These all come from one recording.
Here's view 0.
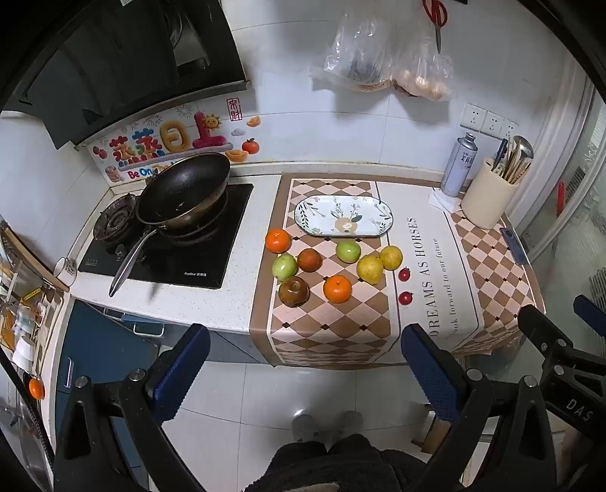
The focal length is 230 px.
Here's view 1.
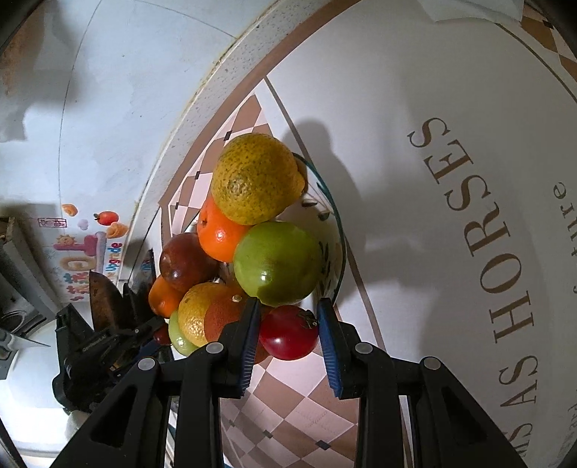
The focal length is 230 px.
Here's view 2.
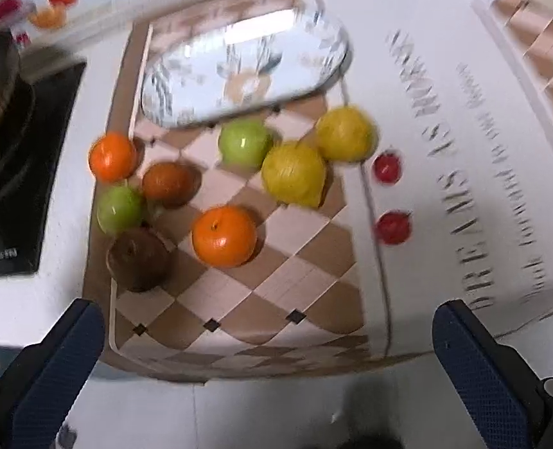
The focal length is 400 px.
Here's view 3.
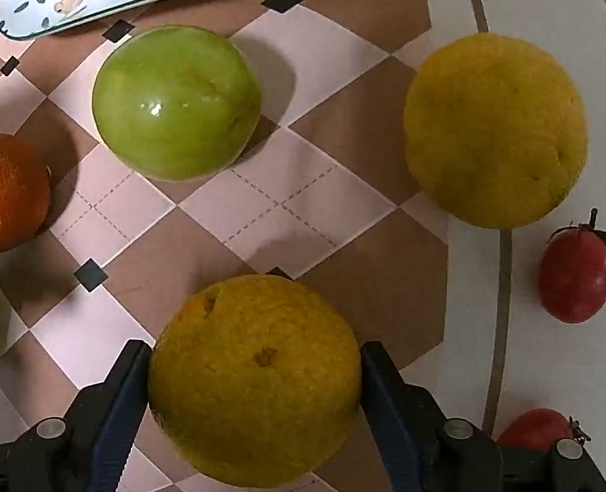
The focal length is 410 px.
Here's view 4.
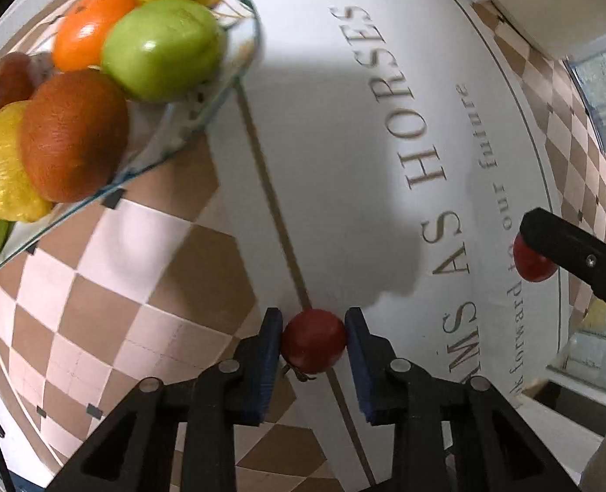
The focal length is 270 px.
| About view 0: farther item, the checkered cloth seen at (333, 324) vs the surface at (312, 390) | the surface at (312, 390) |
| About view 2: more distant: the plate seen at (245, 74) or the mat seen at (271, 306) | the plate |
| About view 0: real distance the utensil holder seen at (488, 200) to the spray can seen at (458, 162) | 160 millimetres |
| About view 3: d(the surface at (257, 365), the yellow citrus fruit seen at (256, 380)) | 3 millimetres |
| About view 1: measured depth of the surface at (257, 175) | 119 millimetres |
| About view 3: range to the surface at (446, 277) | 136 millimetres |
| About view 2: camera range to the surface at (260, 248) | 396 millimetres |
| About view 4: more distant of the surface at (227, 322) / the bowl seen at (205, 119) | the surface at (227, 322) |
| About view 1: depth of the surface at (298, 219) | 171 millimetres |
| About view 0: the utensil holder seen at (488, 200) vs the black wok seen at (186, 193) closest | the utensil holder |
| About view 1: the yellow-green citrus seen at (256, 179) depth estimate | 119 millimetres |
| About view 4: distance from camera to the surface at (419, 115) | 138 millimetres |
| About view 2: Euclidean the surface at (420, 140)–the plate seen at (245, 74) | 239 millimetres |
